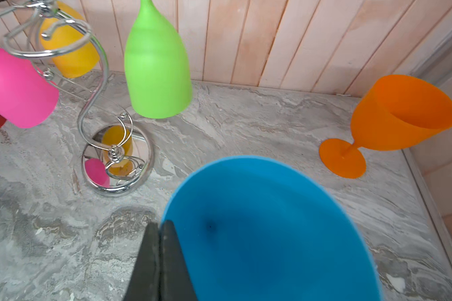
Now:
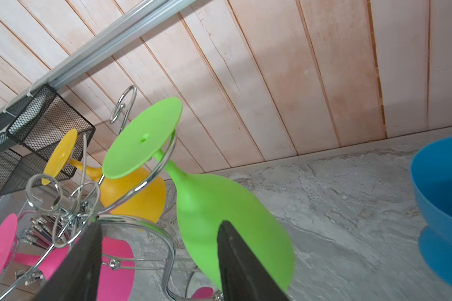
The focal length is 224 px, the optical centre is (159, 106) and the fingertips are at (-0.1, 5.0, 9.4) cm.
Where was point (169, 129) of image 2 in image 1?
out of view
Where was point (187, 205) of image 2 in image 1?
[144, 24]
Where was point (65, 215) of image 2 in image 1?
out of view
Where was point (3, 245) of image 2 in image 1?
out of view
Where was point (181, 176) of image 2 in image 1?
[148, 0]
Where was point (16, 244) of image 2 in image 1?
out of view
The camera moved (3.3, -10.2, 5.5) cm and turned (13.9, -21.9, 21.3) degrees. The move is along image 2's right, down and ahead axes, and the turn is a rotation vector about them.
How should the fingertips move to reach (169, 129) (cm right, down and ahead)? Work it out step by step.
In image 1: out of view, so can't triangulate
Depth ≈ 14.4 cm
Right of the camera = (x − centre x) × depth / focal length = (169 − 159) × 14.4 / 224 = 0.6 cm
Down from the camera = (y − centre y) × depth / focal length = (129 − 106) × 14.4 / 224 = 1.5 cm
Offset = (right, down, depth) − fingertips = (0.6, 1.5, 14.4) − (-0.1, 5.0, 9.4) = (0.7, -3.5, 5.0) cm
Between the fingers? no
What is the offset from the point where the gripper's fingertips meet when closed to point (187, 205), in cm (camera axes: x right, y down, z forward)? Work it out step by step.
In image 1: (144, 24)
Lens distortion: small, but non-square pixels can throw off triangulation
Depth ≈ 17.7 cm
Right of the camera ≈ 2.3 cm
Down from the camera ≈ 7.4 cm
Offset = (right, down, depth) − fingertips = (2.3, 7.4, 17.7) − (-0.1, 5.0, 9.4) = (2.4, 2.4, 8.3) cm
Between the fingers? no
